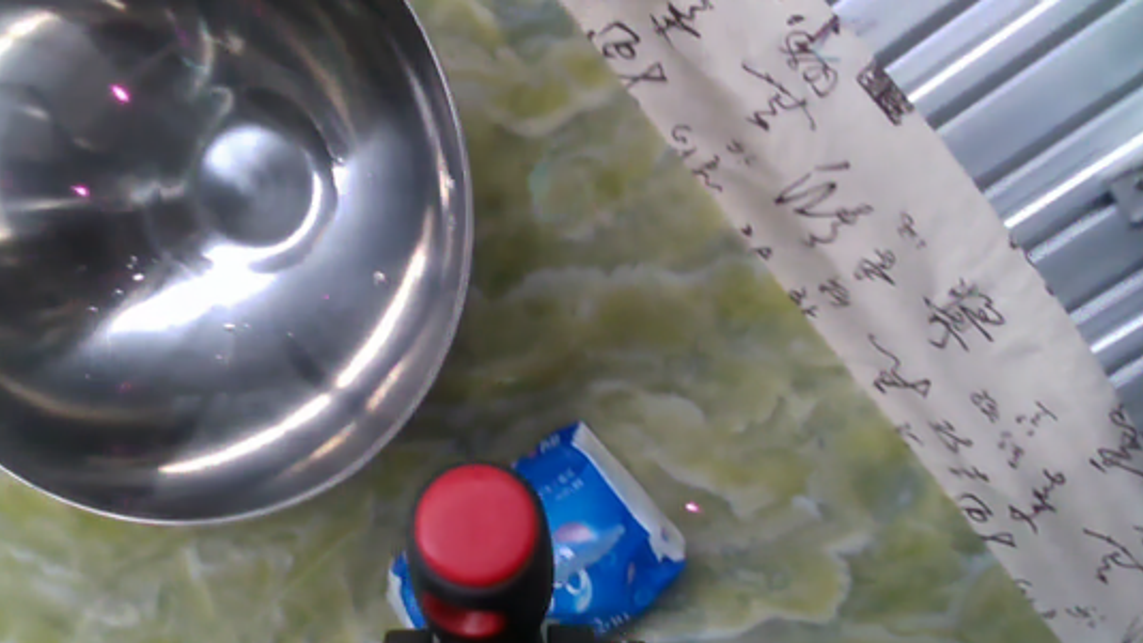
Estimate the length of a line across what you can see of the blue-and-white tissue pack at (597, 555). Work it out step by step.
True size ~ 10.6 cm
Opposite edges: (518, 462), (644, 611)
Size in pixels = sqrt((644 - 518)**2 + (611 - 462)**2) = 195 px
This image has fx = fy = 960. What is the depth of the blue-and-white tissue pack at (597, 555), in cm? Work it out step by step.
Distance = focal length * true size / size in pixels = 960 * 10.6 / 195 = 52.2 cm
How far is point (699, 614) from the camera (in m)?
0.556
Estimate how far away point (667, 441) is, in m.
0.531
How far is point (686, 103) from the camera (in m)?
0.481
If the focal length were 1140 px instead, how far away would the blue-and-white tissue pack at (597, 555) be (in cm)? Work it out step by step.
Distance = focal length * true size / size in pixels = 1140 * 10.6 / 195 = 62.0 cm
